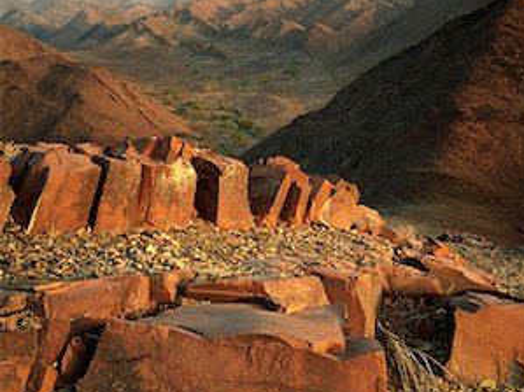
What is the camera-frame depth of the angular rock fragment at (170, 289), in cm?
470.3
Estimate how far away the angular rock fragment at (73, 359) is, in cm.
399.2
